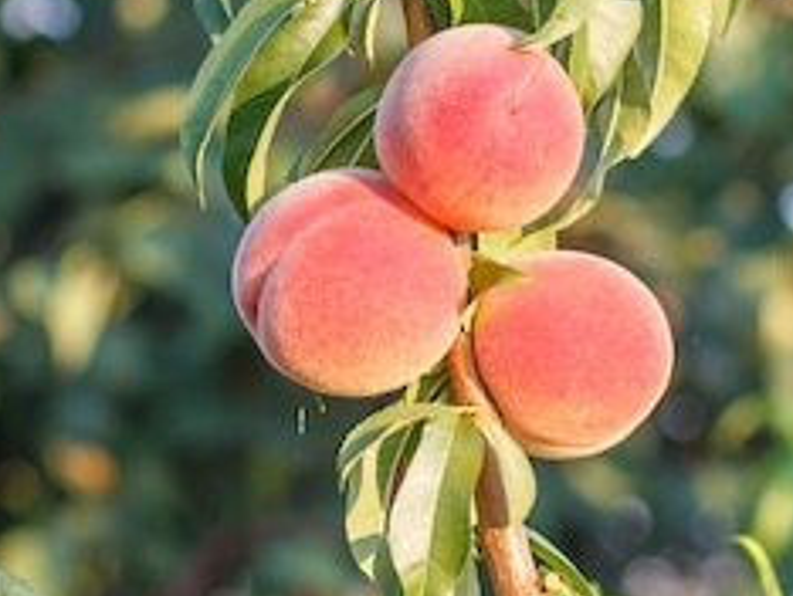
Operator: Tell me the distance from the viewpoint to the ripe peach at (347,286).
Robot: 1.36 meters
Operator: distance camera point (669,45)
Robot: 1.45 meters
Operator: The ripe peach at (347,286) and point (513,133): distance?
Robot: 0.07 meters
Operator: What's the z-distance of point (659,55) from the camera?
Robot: 1.45 meters
